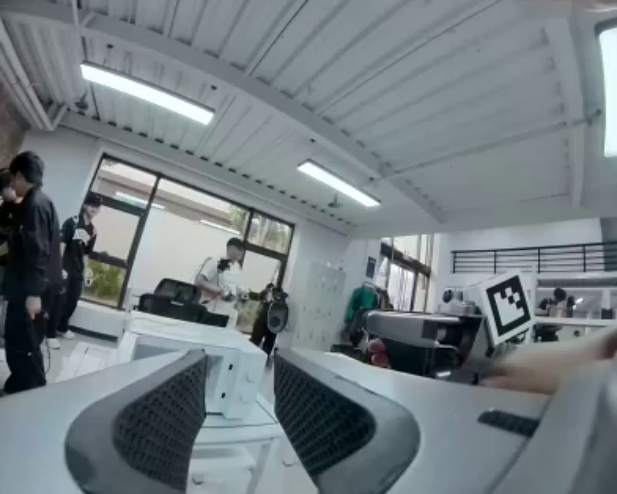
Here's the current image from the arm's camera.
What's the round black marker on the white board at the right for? It's square, not round; looks like a fiducial tag.
Which one is farther, camera-wise: the spot at x=99, y=265 or the microwave located at x=221, y=370? spot at x=99, y=265
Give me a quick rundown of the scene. It's an indoor workspace with a corrugated ceiling, strip lights and large windows. Several people are standing toward the left and middle, with a black office chair near them. The gripper's two textured fingers are in the foreground, with a white appliance just beyond them.
Could you estimate how far the spot at x=232, y=147 is from the camera? I need it in meters. 2.85
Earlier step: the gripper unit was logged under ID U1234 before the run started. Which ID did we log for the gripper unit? U1234
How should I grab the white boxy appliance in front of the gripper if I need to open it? Pull gently on its front door edge or handle while keeping the body steady so it doesn't slide.
Estimate the camera's range to the spot at x=104, y=101. I need it in meters. 1.87
